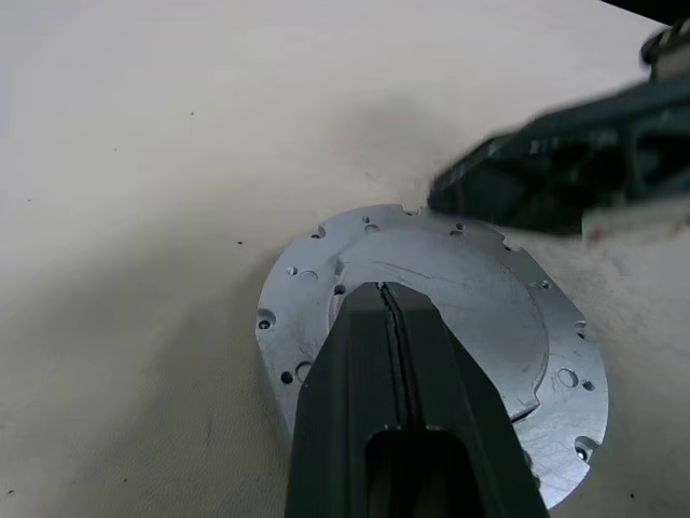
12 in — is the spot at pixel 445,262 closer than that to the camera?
yes
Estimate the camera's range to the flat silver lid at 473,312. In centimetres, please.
About 12.1 cm from the camera.
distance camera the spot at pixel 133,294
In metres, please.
The camera is 0.138 m from the spot at pixel 133,294.
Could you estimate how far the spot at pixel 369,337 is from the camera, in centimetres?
That's 6.9 cm.
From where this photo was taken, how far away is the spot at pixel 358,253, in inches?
Maybe 5.1 in.
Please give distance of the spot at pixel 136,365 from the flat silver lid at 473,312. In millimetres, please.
Roughly 100 mm.
